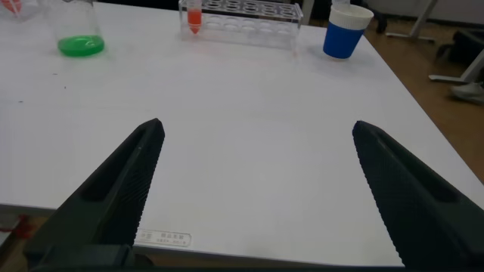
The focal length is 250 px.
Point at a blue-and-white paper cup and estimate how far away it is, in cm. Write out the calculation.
Position in the image: (350, 19)
Endpoints: (328, 28), (362, 34)
Span in pixels = √((362 − 328)² + (34 − 28)²) = 35 px
Physical span ≈ 6.4 cm
Depth = focal length × physical span ÷ span in pixels = 250 × 6.4 ÷ 35 = 45.7 cm
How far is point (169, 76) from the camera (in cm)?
40.3
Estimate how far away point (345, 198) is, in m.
0.26
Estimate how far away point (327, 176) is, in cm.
28.2
